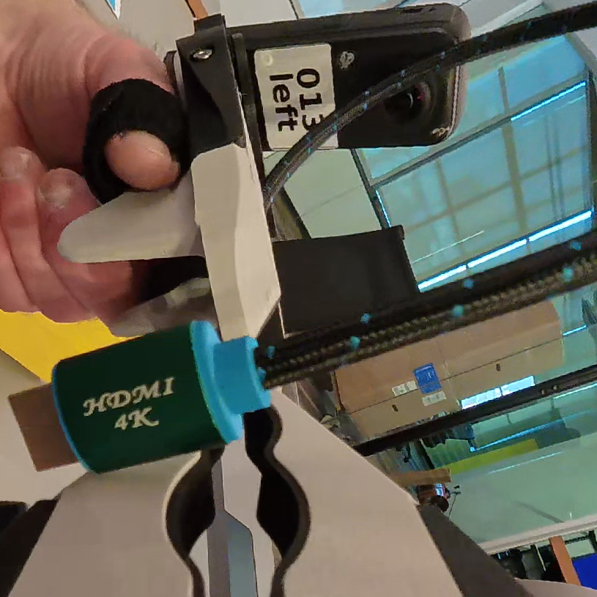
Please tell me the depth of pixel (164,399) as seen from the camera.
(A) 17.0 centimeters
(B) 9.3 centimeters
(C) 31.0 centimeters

B

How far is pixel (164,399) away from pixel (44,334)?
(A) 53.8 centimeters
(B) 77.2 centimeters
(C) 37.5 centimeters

C

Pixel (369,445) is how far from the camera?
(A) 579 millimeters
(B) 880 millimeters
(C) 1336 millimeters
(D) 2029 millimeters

D

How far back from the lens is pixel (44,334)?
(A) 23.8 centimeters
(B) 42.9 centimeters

B

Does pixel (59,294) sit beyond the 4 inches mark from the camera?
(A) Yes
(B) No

A

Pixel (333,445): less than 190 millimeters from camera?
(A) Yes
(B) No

A

